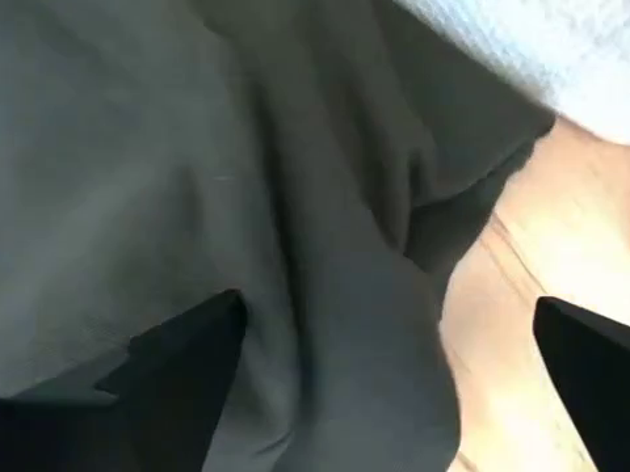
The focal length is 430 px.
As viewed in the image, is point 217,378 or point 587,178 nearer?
point 217,378

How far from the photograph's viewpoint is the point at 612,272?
14.8 centimetres

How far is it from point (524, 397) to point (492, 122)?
10.1 centimetres

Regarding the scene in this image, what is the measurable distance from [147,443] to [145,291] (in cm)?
7.6

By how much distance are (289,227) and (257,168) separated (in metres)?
0.020

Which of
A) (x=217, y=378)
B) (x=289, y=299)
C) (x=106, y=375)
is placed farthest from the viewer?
(x=289, y=299)

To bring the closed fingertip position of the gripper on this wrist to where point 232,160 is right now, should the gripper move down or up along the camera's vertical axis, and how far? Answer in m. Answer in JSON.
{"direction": "up", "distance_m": 0.041}

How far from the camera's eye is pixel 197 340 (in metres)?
0.082

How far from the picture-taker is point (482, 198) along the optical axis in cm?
14.4

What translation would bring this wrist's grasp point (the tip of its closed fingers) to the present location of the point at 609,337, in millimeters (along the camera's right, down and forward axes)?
(36, 0, -31)

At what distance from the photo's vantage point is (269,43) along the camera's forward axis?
13.2 centimetres

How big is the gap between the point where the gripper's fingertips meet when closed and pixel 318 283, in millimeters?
26

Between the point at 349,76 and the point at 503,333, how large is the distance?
10.7cm

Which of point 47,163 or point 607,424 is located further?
point 47,163

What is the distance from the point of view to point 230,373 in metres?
0.100

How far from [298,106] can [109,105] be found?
65mm

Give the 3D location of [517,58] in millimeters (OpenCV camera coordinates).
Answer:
(61, -54, 123)

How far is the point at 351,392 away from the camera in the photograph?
0.409 feet

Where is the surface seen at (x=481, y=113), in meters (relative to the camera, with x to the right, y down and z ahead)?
(0.055, -0.041, 0.137)

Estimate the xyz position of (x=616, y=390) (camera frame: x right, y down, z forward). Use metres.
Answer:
(0.056, 0.029, 0.074)

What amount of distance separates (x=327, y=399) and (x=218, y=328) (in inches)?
2.00

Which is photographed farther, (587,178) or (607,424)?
(587,178)

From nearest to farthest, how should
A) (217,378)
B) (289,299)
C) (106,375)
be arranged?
(106,375)
(217,378)
(289,299)

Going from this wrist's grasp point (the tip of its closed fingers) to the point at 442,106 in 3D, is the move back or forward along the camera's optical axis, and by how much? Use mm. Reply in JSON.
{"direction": "forward", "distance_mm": 30}

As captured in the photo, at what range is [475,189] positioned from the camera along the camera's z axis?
0.467ft

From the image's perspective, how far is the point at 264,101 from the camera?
0.426ft

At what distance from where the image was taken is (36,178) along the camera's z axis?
0.148 m
